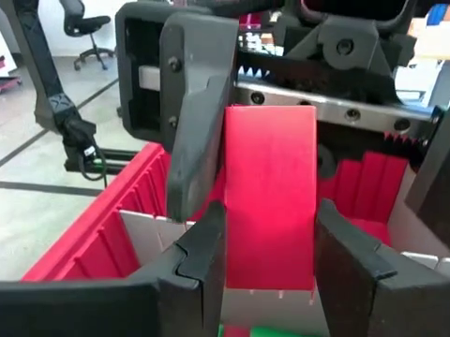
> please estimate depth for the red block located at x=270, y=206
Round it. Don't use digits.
four inches
